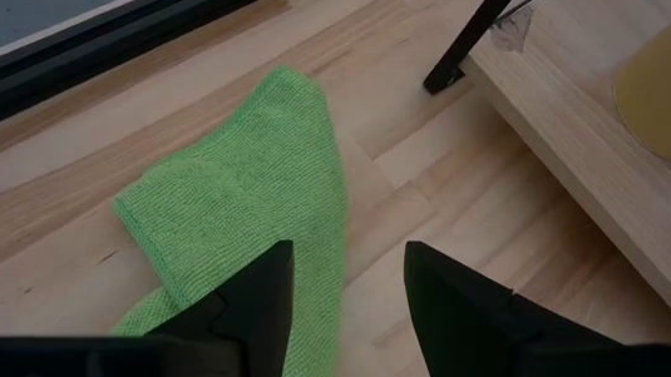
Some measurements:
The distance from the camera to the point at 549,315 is 0.068 metres.
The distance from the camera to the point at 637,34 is 0.275 metres.
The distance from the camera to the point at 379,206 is 0.240 metres.
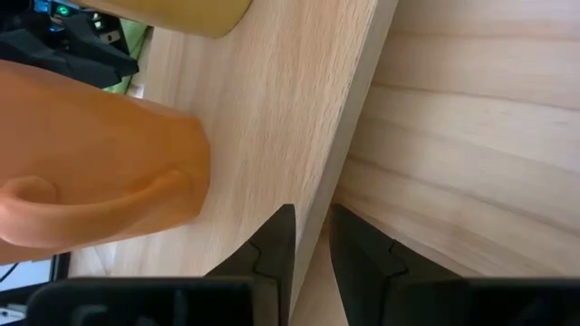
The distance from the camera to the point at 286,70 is 0.128 metres.
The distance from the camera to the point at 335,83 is 0.110 metres.
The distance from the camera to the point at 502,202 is 0.108 metres.
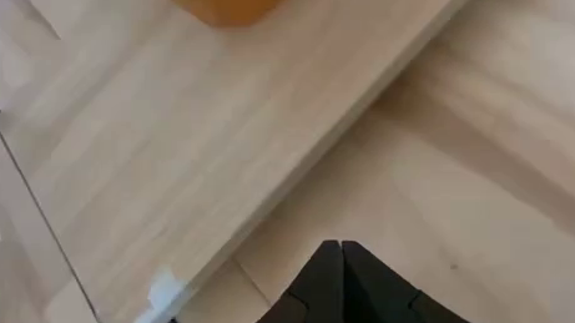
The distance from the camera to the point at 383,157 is 0.220 metres.
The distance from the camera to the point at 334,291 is 0.074 metres.
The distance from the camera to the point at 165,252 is 0.203 metres.
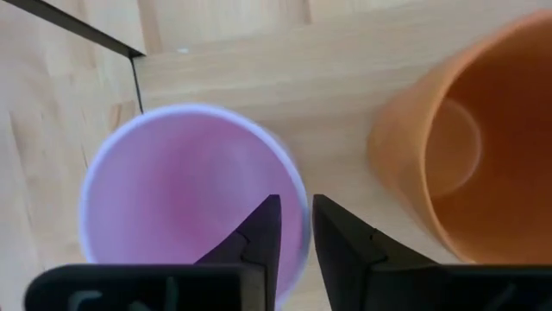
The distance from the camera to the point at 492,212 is 0.138 metres.
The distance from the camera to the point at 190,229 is 0.150 metres.
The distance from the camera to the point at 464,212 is 0.148 metres.
